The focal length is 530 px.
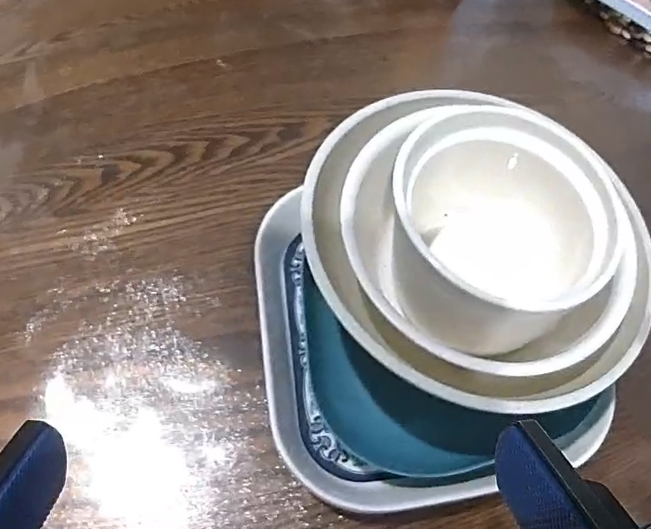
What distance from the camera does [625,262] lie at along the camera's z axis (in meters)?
0.181

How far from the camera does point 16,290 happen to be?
23.3 cm

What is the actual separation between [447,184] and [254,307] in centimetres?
10.0

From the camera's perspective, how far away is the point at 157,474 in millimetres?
197

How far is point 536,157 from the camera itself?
19.5 centimetres

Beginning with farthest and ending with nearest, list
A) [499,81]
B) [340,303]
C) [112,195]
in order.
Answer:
[499,81] → [112,195] → [340,303]

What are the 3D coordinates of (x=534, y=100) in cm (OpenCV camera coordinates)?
(14.4, -11.1, 33.3)

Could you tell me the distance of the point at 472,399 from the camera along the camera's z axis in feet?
0.494

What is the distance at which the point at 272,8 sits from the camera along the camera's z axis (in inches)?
14.33

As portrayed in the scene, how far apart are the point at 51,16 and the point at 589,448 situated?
1.493ft

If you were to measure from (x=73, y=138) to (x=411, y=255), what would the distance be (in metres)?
0.225

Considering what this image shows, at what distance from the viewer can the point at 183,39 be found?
340mm

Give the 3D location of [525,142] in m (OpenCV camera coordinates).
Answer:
(0.079, -0.048, 0.195)

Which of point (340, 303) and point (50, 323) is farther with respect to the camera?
point (50, 323)

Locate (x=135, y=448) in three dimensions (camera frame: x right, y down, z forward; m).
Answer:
(-0.078, 0.076, 0.201)

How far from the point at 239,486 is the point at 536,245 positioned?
0.155 meters

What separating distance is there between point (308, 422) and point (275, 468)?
3.0 centimetres

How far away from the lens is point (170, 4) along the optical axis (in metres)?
0.363

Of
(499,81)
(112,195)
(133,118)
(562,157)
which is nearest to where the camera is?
(562,157)

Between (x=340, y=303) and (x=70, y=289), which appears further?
(x=70, y=289)

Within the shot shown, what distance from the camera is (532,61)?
35.7 cm

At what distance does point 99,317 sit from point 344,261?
0.410ft
